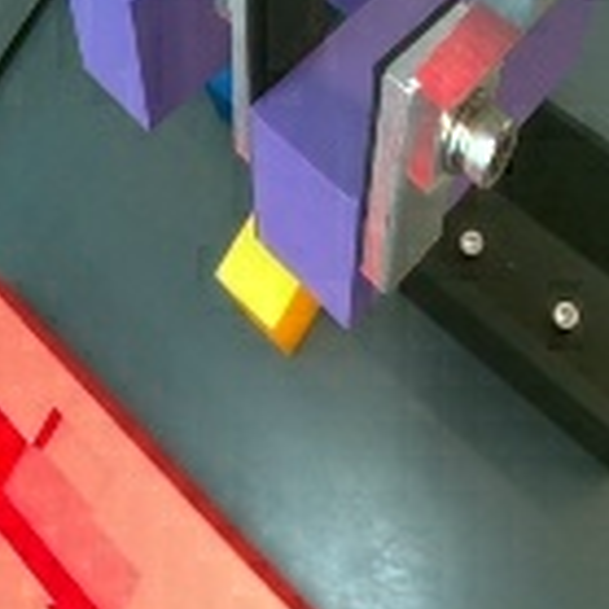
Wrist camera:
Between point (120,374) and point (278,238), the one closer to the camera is point (278,238).
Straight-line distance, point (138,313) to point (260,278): 88 mm.
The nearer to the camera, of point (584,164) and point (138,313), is point (584,164).
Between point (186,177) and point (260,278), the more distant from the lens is point (186,177).
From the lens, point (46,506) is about 352 mm away.
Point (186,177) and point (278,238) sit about 237 mm from each other.
